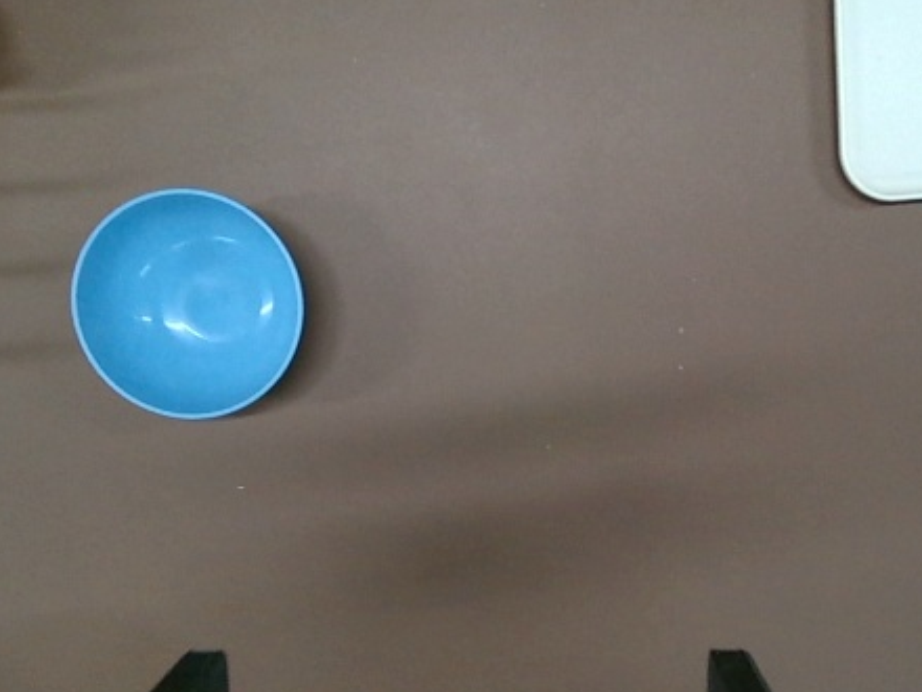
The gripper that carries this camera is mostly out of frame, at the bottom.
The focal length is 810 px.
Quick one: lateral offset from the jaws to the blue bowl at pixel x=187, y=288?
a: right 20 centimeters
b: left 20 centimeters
b
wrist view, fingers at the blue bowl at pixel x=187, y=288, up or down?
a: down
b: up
b
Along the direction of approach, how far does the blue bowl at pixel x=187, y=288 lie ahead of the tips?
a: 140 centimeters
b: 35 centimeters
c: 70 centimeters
b
